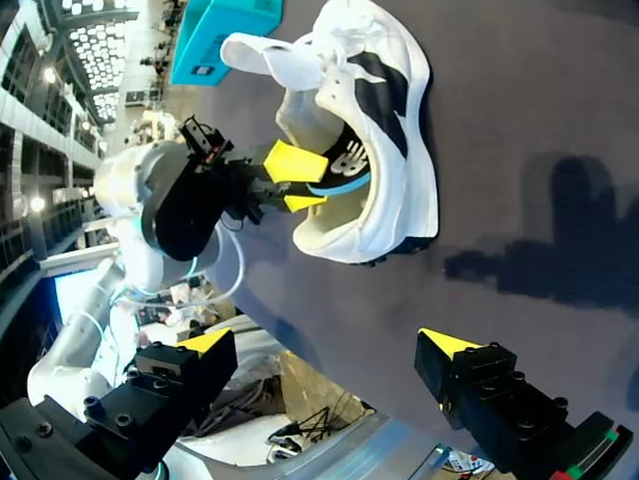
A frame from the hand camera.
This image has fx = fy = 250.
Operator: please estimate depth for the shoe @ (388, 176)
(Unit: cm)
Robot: 16.5 centimeters.
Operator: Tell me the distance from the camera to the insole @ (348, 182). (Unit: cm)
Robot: 16.7 centimeters.
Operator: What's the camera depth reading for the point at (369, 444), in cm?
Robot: 46.6 centimeters.
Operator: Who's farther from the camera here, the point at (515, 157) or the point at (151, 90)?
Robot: The point at (151, 90).
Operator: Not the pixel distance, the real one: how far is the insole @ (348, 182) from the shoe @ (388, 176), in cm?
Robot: 2.8 centimeters.
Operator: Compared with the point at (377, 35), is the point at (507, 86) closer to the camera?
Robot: Yes.
